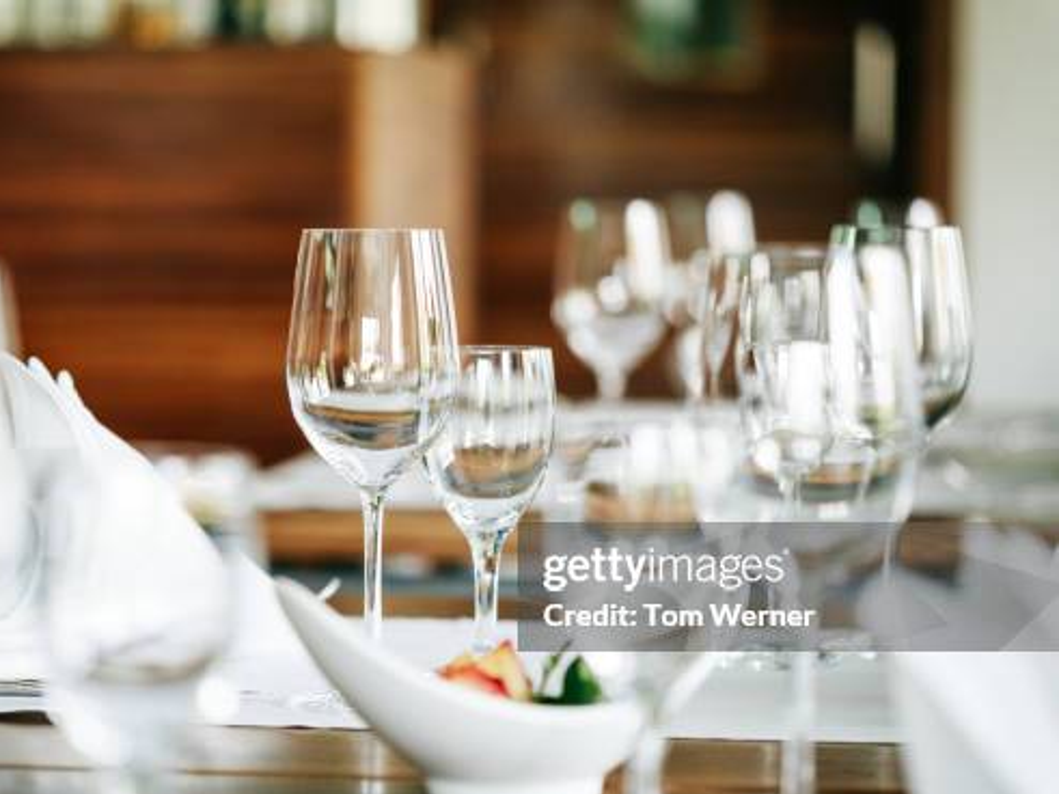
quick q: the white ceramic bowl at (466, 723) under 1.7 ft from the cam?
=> No
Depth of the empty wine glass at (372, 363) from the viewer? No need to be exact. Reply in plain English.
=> Relative to the camera, the empty wine glass at (372, 363) sits at a depth of 5 ft.
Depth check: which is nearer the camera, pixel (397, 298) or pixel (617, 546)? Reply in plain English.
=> Looking at pixel (397, 298) and pixel (617, 546), what sits nearer the lens is pixel (617, 546).
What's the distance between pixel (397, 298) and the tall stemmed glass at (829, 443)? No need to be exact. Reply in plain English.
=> The real-world distance between pixel (397, 298) and the tall stemmed glass at (829, 443) is approximately 1 ft.
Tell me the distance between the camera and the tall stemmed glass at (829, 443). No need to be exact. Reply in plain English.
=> Seen from the camera, the tall stemmed glass at (829, 443) lies at a depth of 4 ft.
